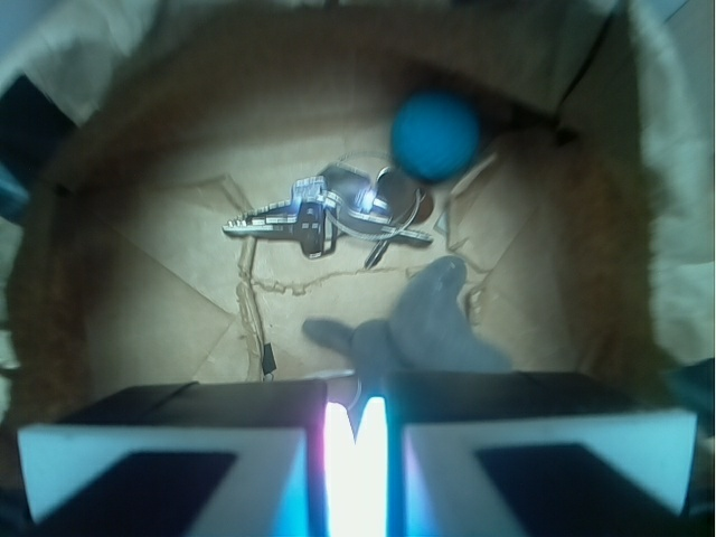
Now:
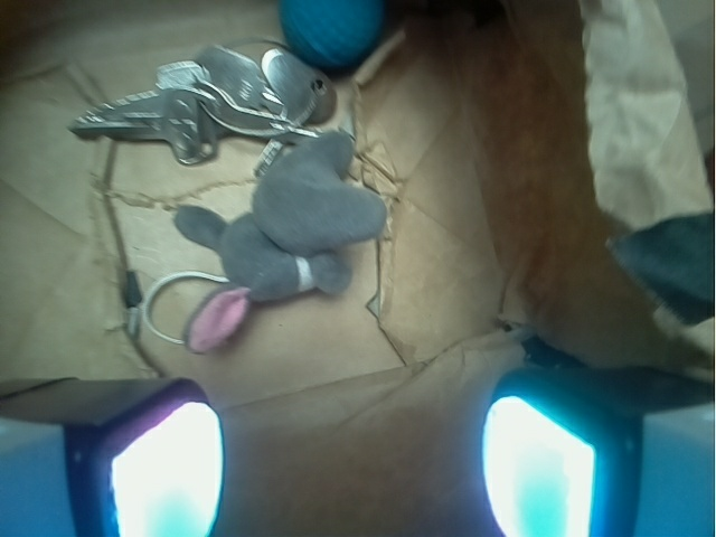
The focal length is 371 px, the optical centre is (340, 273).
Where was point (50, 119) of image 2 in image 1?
[206, 220]
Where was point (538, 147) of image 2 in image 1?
[610, 246]
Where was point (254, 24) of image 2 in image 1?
[367, 142]
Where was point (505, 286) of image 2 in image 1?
[577, 365]
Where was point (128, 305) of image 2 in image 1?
[264, 372]
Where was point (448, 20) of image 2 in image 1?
[529, 133]
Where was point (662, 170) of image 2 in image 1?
[706, 324]
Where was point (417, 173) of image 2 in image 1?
[501, 265]
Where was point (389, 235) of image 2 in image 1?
[477, 321]
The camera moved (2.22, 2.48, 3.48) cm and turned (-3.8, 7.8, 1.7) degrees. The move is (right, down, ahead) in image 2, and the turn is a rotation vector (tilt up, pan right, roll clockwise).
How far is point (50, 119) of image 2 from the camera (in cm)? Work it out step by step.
Match in image 1: (206, 220)
Lens distortion: too large to triangulate
Depth ≈ 13.4 cm
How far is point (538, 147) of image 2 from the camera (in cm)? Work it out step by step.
Match in image 1: (610, 246)
Lens distortion: too large to triangulate
Depth ≈ 15.2 cm
